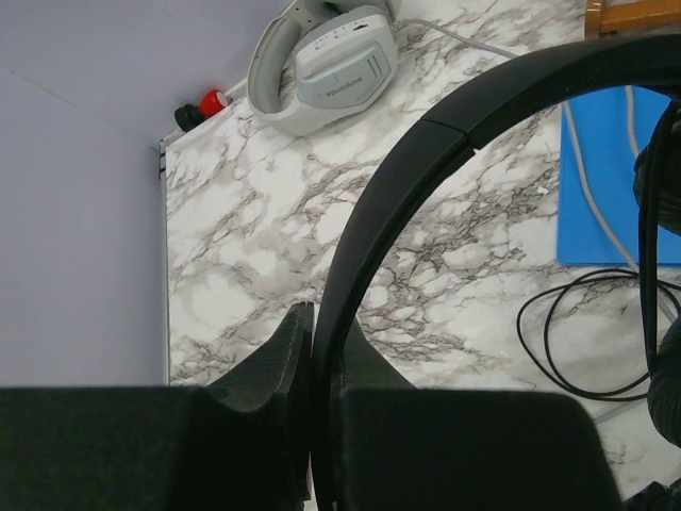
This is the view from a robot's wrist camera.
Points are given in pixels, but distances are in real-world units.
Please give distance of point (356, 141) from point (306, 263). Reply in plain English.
I get 14.7 centimeters.
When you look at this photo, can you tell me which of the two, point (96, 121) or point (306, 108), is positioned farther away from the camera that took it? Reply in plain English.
Point (96, 121), by depth.
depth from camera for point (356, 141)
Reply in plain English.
Point (356, 141) sits about 46.3 centimeters away.
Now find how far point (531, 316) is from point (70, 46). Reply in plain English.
Roughly 61.0 centimeters in a straight line.
